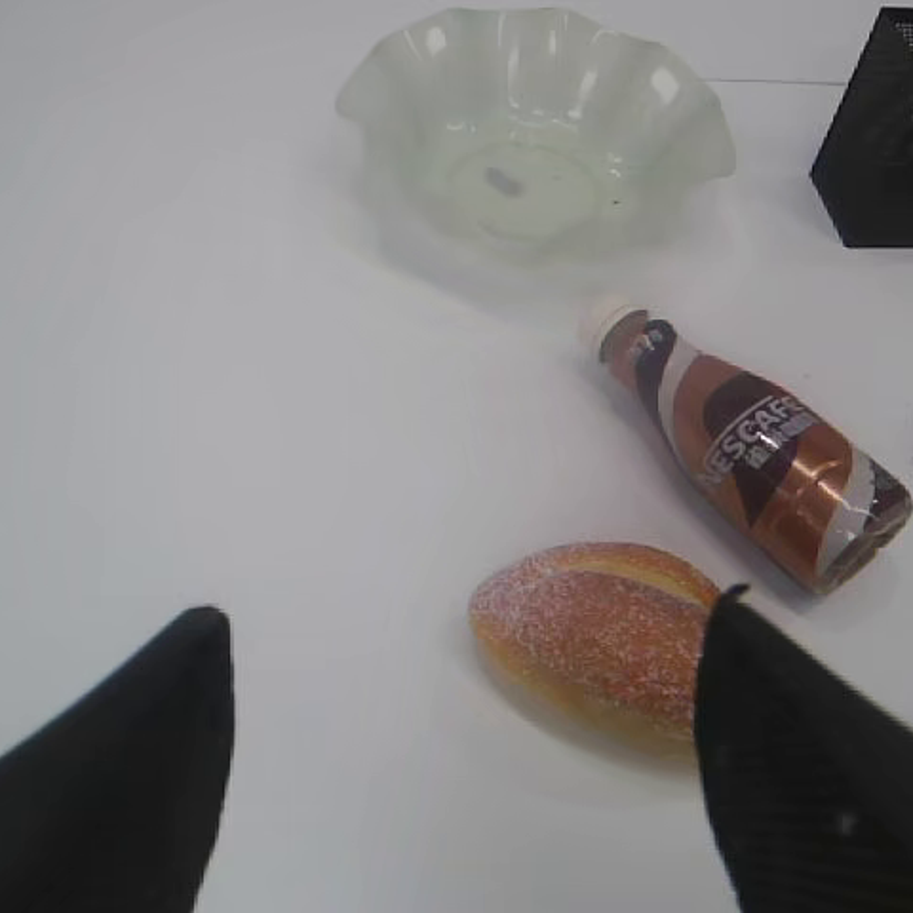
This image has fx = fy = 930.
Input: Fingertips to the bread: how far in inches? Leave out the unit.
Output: 8.0
